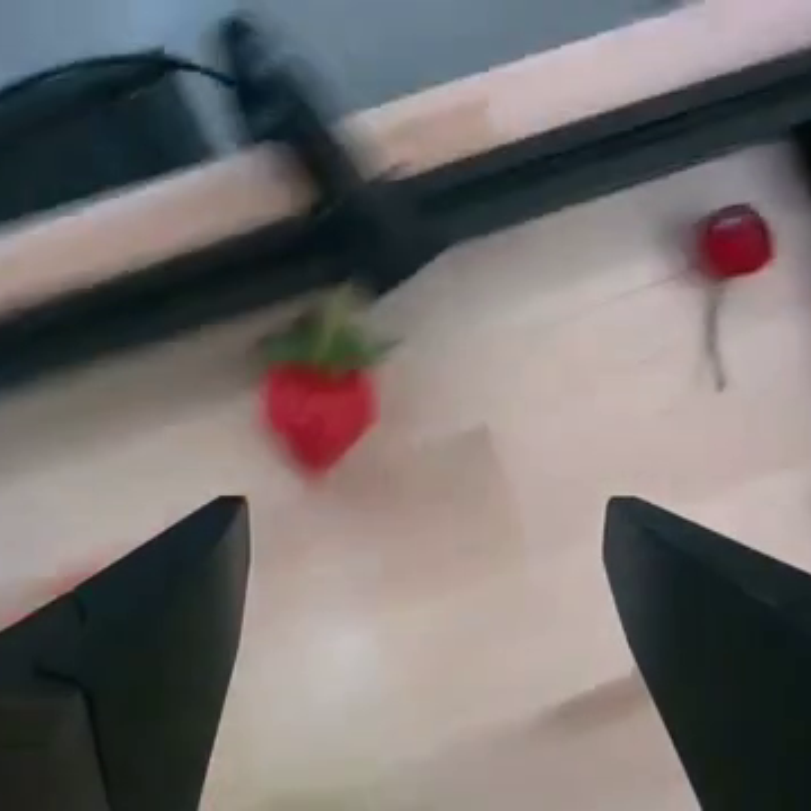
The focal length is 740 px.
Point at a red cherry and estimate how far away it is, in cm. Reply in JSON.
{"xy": [733, 233], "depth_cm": 20.6}
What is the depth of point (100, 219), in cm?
20.0
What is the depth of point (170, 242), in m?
0.20
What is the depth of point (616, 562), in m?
0.10
